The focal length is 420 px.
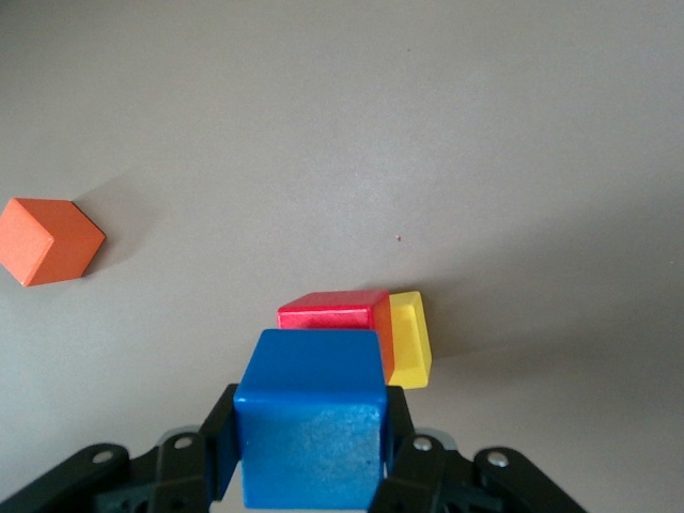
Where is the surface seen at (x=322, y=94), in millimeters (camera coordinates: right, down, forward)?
(-16, -115, 290)

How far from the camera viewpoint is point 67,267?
33.3cm

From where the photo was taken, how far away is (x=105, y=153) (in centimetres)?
34.1

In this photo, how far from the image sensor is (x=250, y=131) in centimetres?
30.6

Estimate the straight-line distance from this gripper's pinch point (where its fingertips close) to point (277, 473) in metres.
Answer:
0.03

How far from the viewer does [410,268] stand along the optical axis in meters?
0.28

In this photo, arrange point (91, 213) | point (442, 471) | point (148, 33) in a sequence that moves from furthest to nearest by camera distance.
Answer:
point (91, 213) → point (148, 33) → point (442, 471)

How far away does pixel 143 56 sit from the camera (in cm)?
32.4

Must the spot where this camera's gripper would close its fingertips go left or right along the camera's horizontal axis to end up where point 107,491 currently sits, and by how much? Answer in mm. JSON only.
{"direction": "left", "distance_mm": 47}

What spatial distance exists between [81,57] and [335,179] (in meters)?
0.24

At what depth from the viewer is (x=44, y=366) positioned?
0.38m

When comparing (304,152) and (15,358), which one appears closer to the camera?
(304,152)

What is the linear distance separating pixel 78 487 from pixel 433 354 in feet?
0.75

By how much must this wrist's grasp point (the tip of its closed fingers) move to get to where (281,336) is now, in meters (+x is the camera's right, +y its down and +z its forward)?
(-0.016, -0.027, 0.012)

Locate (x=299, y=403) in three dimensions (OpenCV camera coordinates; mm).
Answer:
(-15, 47, 134)

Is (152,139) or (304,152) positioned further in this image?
(152,139)

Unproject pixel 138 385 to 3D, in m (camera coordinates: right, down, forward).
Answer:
(-0.178, 0.110, 0.354)

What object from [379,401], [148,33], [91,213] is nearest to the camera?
[379,401]

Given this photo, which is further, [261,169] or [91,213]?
[91,213]

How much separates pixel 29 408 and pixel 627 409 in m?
0.50

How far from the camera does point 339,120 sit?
0.946ft

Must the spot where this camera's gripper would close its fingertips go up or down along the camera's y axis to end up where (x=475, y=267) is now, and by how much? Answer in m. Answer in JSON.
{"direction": "up", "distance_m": 0.053}

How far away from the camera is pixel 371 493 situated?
0.458 feet

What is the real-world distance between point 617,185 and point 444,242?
0.354 feet

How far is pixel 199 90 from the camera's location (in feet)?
1.03

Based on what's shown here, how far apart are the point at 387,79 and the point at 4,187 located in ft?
1.17

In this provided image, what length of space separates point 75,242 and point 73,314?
0.274 ft
